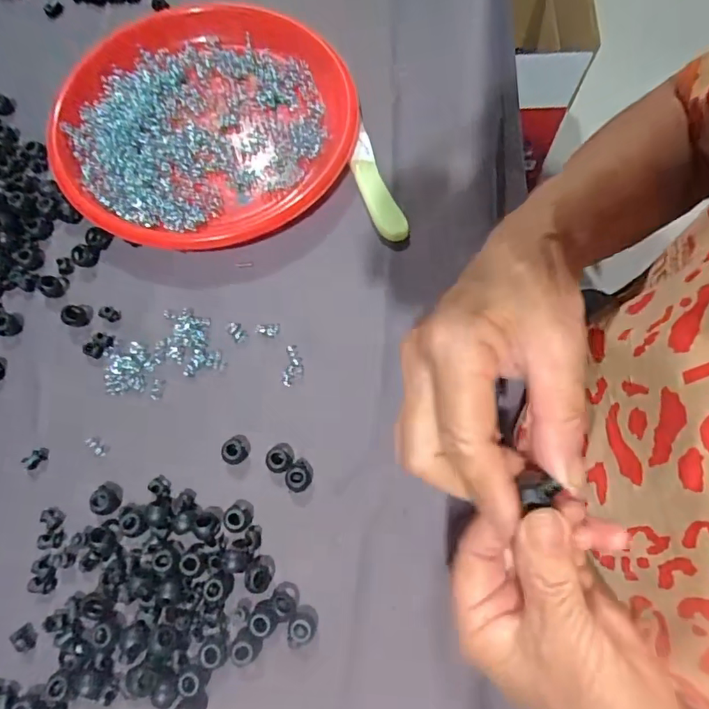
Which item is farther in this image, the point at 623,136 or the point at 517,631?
the point at 623,136

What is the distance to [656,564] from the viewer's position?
22.8 cm

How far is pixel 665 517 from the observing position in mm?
230

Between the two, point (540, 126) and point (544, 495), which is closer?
point (544, 495)

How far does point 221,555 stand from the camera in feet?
0.960

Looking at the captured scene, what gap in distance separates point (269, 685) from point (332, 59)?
43.1 centimetres

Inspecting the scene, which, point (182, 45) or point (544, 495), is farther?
point (182, 45)

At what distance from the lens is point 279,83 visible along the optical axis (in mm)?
418

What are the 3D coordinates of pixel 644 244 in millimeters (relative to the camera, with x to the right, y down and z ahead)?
(166, -63, 294)

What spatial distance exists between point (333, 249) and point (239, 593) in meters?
0.235

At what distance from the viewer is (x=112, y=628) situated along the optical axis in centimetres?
27.7

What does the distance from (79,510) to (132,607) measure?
6.9 cm

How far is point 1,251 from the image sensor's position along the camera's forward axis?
36.1 centimetres

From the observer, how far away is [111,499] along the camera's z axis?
0.305 metres

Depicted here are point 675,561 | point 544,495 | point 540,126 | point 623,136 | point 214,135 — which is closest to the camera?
point 544,495

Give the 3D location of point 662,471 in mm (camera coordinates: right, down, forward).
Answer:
(142, 54, 235)

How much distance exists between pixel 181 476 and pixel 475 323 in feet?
0.718

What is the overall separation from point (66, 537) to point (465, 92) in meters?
0.824

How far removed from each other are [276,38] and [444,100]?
1.525 ft

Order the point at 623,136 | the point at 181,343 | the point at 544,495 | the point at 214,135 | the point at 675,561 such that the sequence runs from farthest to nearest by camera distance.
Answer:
the point at 214,135 → the point at 181,343 → the point at 623,136 → the point at 675,561 → the point at 544,495

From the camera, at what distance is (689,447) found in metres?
0.217

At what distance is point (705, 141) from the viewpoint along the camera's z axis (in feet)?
0.886

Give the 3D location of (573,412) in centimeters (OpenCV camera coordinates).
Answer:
(8.1, 2.2, 18.8)
